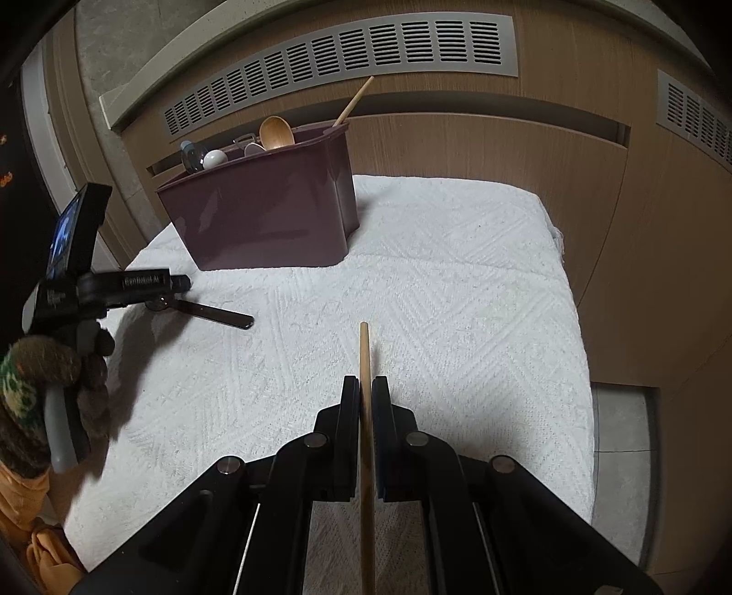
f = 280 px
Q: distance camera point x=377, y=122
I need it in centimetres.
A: 29.8 cm
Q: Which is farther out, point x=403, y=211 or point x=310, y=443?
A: Point x=403, y=211
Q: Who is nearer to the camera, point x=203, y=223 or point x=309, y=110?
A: Point x=203, y=223
